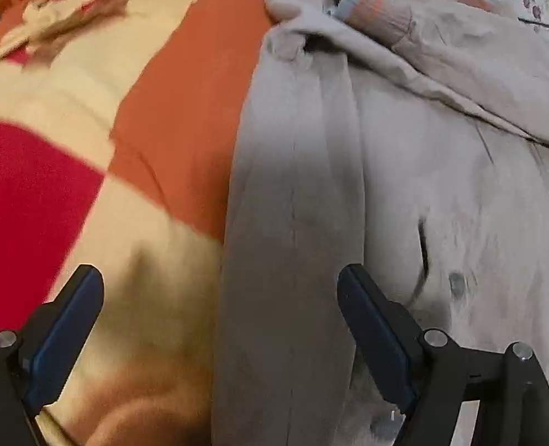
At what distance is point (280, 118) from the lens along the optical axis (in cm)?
16.9

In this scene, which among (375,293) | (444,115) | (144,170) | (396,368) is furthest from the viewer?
(444,115)

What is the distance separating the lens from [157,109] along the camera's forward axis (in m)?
0.184

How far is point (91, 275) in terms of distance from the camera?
96 mm

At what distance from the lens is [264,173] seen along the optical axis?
158mm

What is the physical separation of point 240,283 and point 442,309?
95 millimetres

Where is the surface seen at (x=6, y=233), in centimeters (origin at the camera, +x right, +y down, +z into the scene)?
(-13.8, 1.0, 13.8)

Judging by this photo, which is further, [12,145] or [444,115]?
[444,115]

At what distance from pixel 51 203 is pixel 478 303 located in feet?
0.761

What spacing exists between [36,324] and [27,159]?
5.03 inches

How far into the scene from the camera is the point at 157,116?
0.182m

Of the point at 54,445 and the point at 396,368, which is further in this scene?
the point at 54,445

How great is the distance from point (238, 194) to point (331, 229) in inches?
1.77

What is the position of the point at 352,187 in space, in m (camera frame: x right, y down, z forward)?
(0.036, -0.015, 0.154)

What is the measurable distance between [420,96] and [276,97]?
0.357ft

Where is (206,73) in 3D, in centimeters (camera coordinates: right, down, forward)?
(-4.3, -9.7, 20.4)

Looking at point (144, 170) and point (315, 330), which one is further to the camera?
point (144, 170)

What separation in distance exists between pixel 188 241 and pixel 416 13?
0.726 feet

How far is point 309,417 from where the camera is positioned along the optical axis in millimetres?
121

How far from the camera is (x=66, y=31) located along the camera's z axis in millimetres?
215

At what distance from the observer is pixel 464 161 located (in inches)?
7.43

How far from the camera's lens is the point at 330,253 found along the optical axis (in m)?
0.143

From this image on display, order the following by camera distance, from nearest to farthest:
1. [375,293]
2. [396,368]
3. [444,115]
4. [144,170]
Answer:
1. [396,368]
2. [375,293]
3. [144,170]
4. [444,115]
